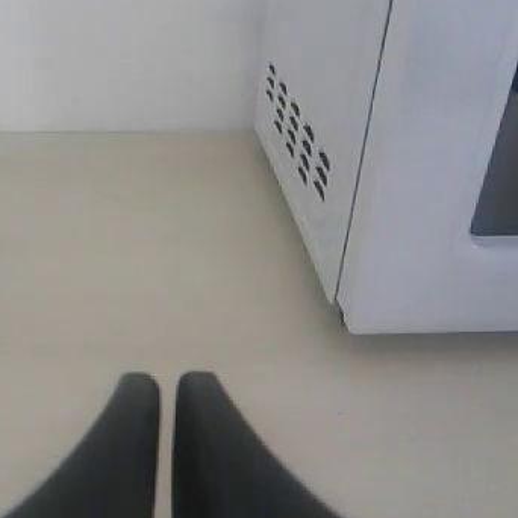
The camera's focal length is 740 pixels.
sideways move to the microwave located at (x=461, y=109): Right 12 centimeters
end effector approach distance the microwave: 22 centimeters
